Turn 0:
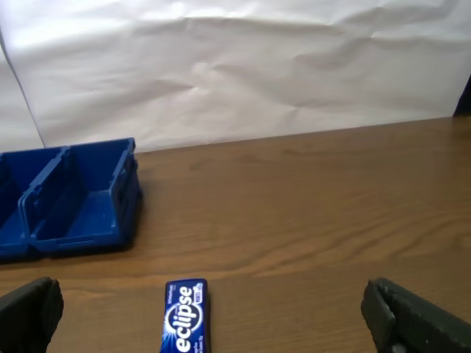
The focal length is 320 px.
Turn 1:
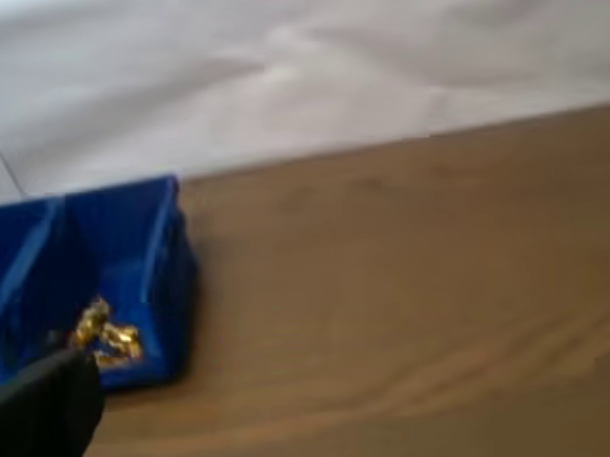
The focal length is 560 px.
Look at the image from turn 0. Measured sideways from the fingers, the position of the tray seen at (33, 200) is 20.7 centimetres left.
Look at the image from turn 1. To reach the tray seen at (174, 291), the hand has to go left.
